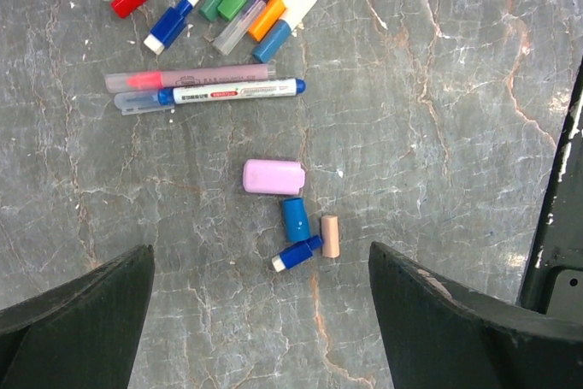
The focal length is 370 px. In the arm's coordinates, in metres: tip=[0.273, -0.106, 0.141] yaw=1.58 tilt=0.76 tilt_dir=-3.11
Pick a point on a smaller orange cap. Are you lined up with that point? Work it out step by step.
Smaller orange cap: at (262, 25)
Where the gripper would land, going straight down: (266, 210)
Offset right in the image ~ -0.001 m
Offset up in the image ~ 0.130 m
Image right, in the arm's axes = (cos(yaw), sin(yaw)) = (cos(1.58), sin(1.58)) = (-0.009, 1.000)
Image up, in the arm's axes = (-sin(yaw), cos(yaw)) = (-1.000, -0.009)
Move = offset right * image right + offset up * image up = -0.001 * (-0.009, 1.000) + 0.130 * (-1.000, -0.009) = (-0.130, -0.002) m
Target = tip + move = (0.273, -0.106) + (-0.130, -0.002) = (0.143, -0.108) m
Length of the move = sqrt((-0.130)**2 + (-0.002)**2) = 0.130 m
Lined up (within 0.02 m)? 0.130 >= 0.02, so no
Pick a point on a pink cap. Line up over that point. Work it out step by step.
Pink cap: at (273, 177)
Where the gripper would land, going straight down: (266, 210)
Offset right in the image ~ 0.005 m
Offset up in the image ~ 0.025 m
Image right, in the arm's axes = (cos(yaw), sin(yaw)) = (cos(1.58), sin(1.58)) = (-0.009, 1.000)
Image up, in the arm's axes = (-sin(yaw), cos(yaw)) = (-1.000, -0.009)
Move = offset right * image right + offset up * image up = 0.005 * (-0.009, 1.000) + 0.025 * (-1.000, -0.009) = (-0.025, 0.005) m
Target = tip + move = (0.273, -0.106) + (-0.025, 0.005) = (0.248, -0.101) m
Length of the move = sqrt((-0.025)**2 + 0.005**2) = 0.025 m
Lined up to begin with (within 0.02 m)? 0.025 >= 0.02, so no
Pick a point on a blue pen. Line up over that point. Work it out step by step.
Blue pen: at (137, 102)
Where the gripper would land, going straight down: (266, 210)
Offset right in the image ~ -0.091 m
Offset up in the image ~ 0.079 m
Image right, in the arm's axes = (cos(yaw), sin(yaw)) = (cos(1.58), sin(1.58)) = (-0.009, 1.000)
Image up, in the arm's axes = (-sin(yaw), cos(yaw)) = (-1.000, -0.009)
Move = offset right * image right + offset up * image up = -0.091 * (-0.009, 1.000) + 0.079 * (-1.000, -0.009) = (-0.078, -0.092) m
Target = tip + move = (0.273, -0.106) + (-0.078, -0.092) = (0.195, -0.198) m
Length of the move = sqrt((-0.078)**2 + (-0.092)**2) = 0.121 m
Lined up to begin with (within 0.02 m)? 0.121 >= 0.02, so no
